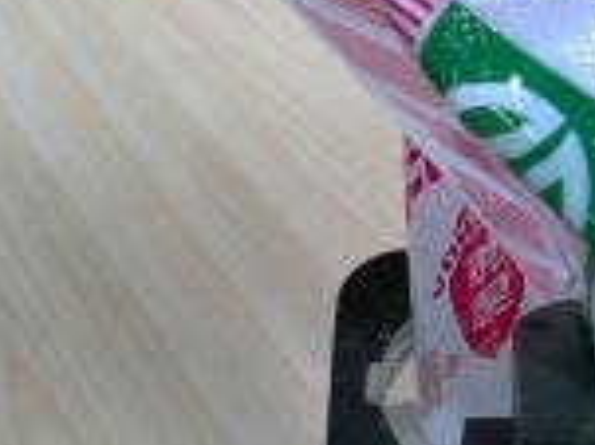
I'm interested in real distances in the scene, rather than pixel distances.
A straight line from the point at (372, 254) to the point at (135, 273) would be 0.076 m long.
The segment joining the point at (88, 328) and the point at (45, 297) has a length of 0.019 m.
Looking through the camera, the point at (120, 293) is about 0.285 m away.
